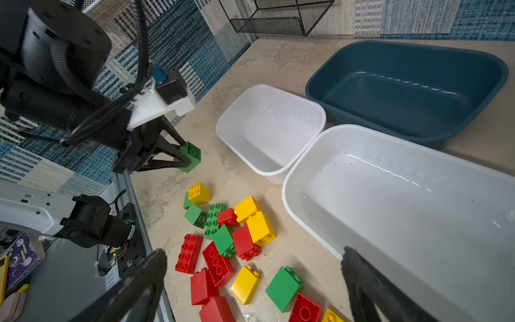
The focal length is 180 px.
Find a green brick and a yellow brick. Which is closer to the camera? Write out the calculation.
Green brick: pixel (287, 283), depth ~ 24.5 cm
Yellow brick: pixel (247, 280), depth ~ 28.4 cm
Compare the depths: 24.5 < 28.4
Closer: green brick
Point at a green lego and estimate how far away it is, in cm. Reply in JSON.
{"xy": [188, 150], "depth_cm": 33.3}
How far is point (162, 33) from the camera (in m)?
0.606
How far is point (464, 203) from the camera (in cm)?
22.1
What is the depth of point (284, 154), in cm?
38.9
